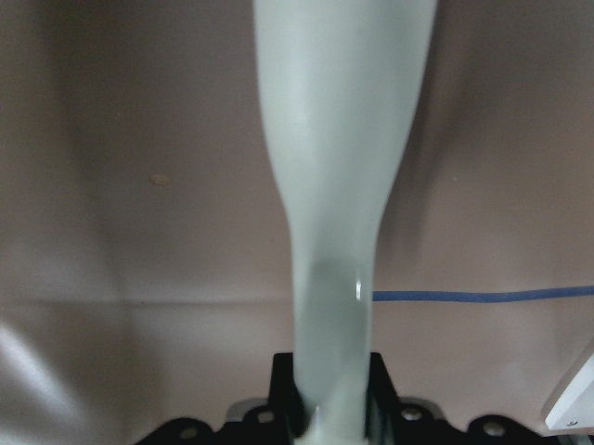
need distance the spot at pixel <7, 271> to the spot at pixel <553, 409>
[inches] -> 18.3 in.
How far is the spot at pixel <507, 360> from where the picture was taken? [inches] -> 13.7 in.
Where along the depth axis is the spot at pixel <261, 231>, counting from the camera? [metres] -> 0.241 m.
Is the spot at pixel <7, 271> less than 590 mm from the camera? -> Yes.
